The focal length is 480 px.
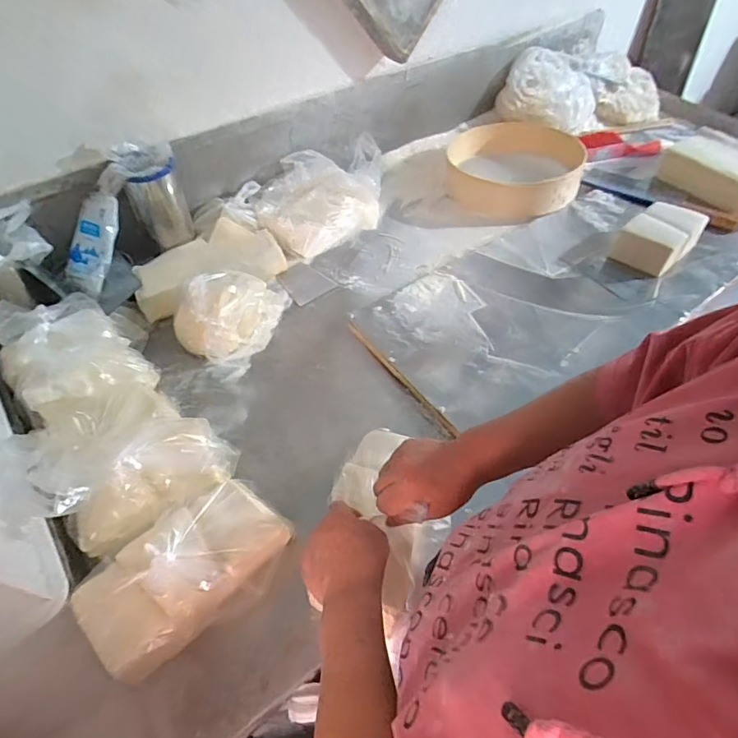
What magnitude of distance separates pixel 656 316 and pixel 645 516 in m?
0.74

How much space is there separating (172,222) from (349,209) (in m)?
0.36

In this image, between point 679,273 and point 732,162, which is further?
point 732,162

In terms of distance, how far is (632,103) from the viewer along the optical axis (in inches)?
56.54

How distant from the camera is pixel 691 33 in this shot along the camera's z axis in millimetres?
1875

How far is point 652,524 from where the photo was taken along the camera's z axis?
225mm

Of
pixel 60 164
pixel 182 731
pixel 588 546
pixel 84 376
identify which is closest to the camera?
pixel 588 546

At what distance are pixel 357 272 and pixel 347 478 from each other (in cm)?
50.7

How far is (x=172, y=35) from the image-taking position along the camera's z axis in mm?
807

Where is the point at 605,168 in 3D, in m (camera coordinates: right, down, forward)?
(0.605, -0.513, 1.233)

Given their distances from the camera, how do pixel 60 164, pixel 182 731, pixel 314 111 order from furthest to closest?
pixel 314 111
pixel 60 164
pixel 182 731

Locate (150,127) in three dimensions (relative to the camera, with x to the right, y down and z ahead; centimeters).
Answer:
(-40.2, -44.5, 88.8)

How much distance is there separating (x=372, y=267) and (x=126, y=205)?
0.46m

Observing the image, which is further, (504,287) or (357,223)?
(357,223)

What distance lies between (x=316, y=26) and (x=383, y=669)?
3.884ft

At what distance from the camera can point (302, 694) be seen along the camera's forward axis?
51.4 cm

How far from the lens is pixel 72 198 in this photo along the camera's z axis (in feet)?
2.70

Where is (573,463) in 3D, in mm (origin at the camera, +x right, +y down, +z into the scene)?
(132, 61, 311)

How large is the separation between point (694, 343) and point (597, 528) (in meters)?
0.18

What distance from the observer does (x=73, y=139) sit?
80.7 cm

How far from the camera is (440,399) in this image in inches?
29.39

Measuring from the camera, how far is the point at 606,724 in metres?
0.18

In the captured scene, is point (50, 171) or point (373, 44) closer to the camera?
point (50, 171)
